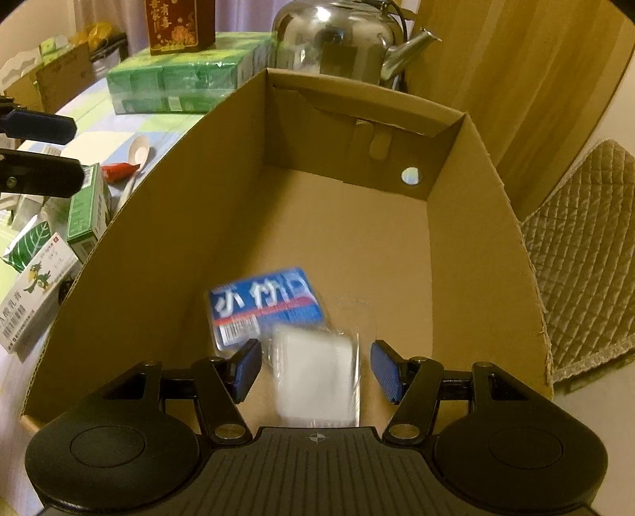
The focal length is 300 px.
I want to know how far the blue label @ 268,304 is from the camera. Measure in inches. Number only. 8.3
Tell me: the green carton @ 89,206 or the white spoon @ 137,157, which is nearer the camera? green carton
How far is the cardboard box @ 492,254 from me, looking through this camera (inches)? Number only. 6.7
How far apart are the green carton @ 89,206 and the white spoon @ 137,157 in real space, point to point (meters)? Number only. 0.151
